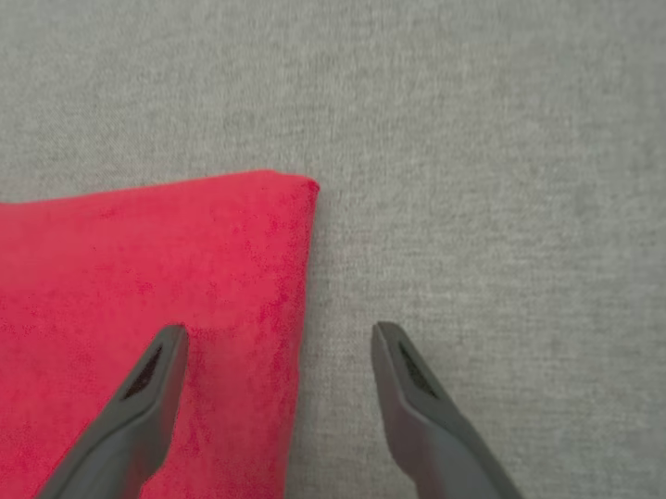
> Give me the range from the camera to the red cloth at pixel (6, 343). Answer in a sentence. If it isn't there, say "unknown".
The camera depth at the red cloth at pixel (6, 343) is 0.126 m.
